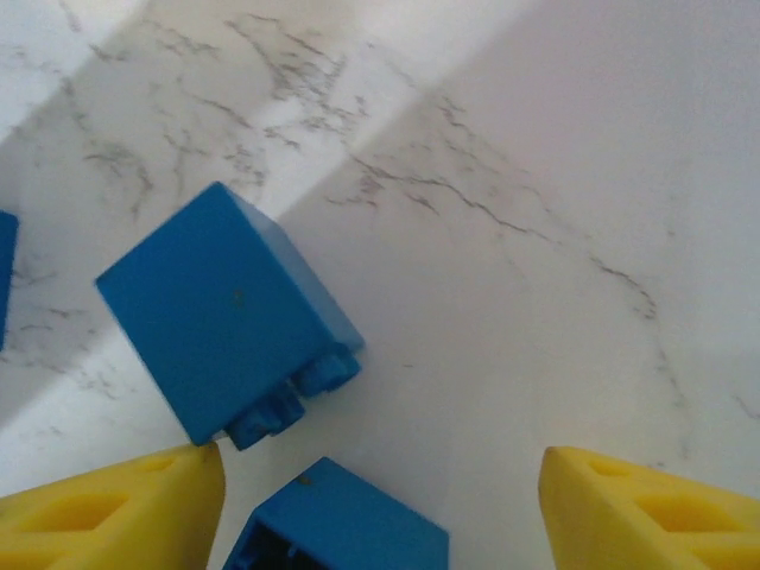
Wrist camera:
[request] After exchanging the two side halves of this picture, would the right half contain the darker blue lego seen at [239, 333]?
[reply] Yes.
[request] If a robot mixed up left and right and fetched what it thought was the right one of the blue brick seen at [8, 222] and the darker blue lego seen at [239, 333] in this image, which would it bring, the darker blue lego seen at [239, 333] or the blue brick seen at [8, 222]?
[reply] The blue brick.
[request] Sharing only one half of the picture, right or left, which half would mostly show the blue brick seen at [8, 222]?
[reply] Left.
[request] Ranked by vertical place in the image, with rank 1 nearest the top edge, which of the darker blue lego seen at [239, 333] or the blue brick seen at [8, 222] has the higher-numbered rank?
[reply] The darker blue lego.
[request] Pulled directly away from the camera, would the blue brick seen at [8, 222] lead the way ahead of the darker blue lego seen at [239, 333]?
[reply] Yes.
